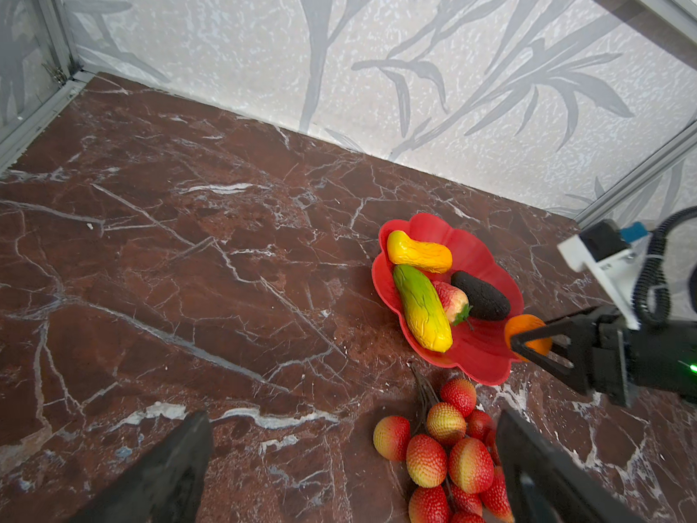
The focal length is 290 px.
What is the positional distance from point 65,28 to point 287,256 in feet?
1.577

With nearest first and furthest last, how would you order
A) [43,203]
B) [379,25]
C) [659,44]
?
[43,203]
[379,25]
[659,44]

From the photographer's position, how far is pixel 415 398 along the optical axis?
356 mm

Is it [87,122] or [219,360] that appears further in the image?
[87,122]

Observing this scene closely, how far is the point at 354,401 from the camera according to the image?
0.328m

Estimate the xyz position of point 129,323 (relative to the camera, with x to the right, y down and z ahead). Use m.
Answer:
(-0.217, 0.057, 0.294)

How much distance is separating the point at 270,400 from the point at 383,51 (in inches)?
21.29

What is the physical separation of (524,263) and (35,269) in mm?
739

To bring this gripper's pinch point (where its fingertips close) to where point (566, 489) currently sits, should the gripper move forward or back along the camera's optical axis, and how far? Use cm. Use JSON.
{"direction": "back", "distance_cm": 3.1}

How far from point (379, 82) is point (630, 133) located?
59.5 cm

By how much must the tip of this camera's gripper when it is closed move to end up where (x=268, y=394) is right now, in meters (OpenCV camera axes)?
(-0.083, 0.076, 0.208)

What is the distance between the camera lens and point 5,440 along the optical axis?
22.4 cm

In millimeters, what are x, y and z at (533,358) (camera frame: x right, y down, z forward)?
(199, 97, 312)

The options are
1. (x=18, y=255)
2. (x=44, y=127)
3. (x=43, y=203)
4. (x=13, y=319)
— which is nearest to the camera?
(x=13, y=319)

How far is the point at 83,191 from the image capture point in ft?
1.161

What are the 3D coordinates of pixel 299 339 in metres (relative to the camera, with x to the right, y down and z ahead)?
(-0.058, 0.085, 0.345)

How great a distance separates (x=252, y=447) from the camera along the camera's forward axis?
273 millimetres

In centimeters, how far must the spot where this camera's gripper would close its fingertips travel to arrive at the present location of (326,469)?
23.5

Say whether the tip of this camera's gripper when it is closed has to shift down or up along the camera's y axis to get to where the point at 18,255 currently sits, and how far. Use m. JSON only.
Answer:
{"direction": "up", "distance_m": 0.056}

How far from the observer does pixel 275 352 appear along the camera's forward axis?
32.8 cm

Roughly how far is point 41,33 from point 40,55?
0.103 ft

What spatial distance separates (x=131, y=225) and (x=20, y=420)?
196 millimetres

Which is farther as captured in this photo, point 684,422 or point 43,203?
point 684,422

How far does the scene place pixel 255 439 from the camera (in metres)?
0.277

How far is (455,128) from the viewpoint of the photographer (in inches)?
24.63

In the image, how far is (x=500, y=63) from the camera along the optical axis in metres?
0.538

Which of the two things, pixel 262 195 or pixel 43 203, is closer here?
pixel 43 203
